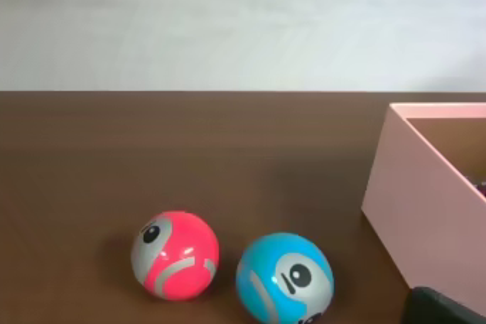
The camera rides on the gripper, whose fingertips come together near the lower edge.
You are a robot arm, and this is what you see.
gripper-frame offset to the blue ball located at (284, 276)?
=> 5.7 centimetres right, then 11.1 centimetres down, then 13.8 centimetres forward.
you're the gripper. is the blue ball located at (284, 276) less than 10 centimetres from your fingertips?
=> No.
